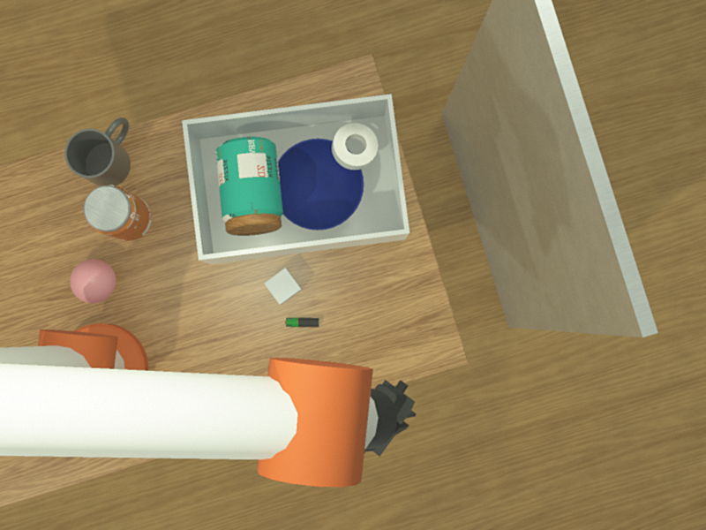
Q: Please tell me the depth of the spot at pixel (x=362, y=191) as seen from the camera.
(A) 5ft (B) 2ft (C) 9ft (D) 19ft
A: (A)
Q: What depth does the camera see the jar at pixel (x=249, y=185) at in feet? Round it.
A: 4ft.
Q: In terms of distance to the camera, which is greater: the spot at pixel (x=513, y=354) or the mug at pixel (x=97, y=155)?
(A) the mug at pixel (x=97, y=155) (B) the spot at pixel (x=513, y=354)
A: (B)
